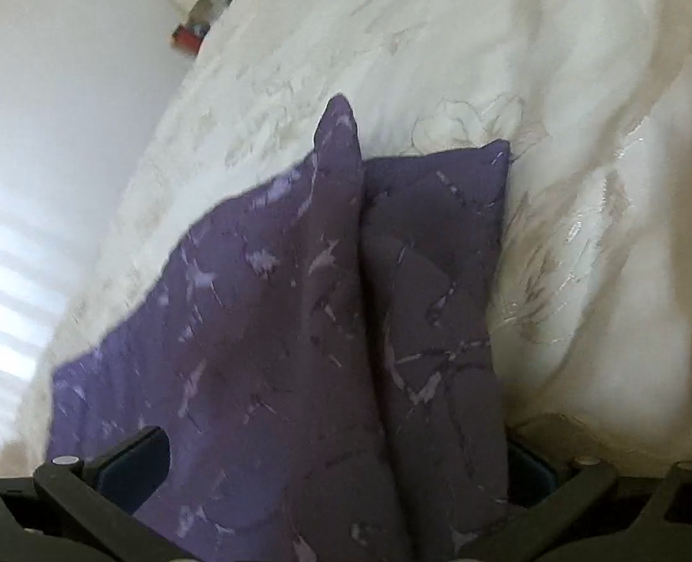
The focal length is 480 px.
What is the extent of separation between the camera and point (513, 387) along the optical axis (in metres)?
0.139

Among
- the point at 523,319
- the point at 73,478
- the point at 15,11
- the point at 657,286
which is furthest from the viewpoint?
the point at 15,11

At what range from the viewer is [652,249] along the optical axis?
0.117 m

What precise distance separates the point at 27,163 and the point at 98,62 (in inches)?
16.85

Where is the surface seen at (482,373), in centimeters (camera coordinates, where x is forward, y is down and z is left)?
(10.7, 2.1, -3.2)

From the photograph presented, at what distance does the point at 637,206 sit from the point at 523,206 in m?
0.041

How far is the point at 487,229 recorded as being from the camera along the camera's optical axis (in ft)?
0.490

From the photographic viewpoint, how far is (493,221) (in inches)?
5.92

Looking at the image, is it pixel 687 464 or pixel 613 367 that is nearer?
pixel 687 464

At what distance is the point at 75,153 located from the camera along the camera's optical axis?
1.392 meters

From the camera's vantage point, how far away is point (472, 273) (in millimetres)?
146

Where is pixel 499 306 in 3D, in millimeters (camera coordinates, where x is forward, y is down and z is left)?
(148, 8, -49)

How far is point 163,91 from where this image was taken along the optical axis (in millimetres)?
1536

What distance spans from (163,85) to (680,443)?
1.778 metres

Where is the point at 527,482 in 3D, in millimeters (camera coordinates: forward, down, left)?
(93, 43, -41)

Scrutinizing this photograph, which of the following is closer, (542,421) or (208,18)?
(542,421)

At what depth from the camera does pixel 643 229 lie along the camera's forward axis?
12.1 centimetres

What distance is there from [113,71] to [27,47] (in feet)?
1.131

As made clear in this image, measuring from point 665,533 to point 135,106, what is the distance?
1766 mm

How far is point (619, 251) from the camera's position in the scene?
0.125 meters

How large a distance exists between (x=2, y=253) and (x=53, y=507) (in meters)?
1.619

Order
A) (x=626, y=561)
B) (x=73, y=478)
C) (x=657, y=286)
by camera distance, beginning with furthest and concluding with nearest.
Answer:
(x=657, y=286) > (x=73, y=478) > (x=626, y=561)

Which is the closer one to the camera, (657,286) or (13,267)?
(657,286)
